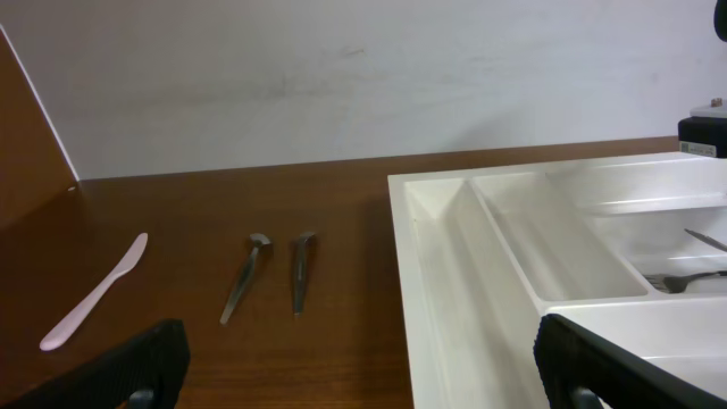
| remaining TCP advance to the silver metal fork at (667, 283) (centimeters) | 19.0 |
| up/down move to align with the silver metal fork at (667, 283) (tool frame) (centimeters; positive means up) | -13.2 |
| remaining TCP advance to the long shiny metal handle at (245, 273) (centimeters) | 24.6 |
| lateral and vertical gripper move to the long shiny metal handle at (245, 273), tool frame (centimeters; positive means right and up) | -12.5, -16.2 |
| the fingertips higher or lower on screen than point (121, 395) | higher |
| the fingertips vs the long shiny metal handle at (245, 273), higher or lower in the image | lower |
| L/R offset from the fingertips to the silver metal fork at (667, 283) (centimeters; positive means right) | 26.8 |
